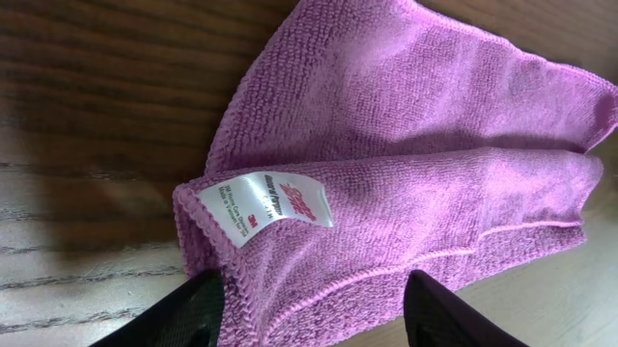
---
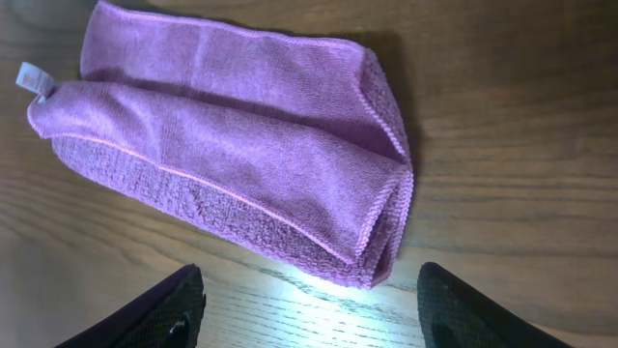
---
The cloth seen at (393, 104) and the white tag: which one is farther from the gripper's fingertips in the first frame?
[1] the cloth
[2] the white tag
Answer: [1]
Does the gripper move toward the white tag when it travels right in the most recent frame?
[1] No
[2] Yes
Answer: [1]
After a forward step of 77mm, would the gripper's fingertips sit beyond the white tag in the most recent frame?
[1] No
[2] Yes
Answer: [1]
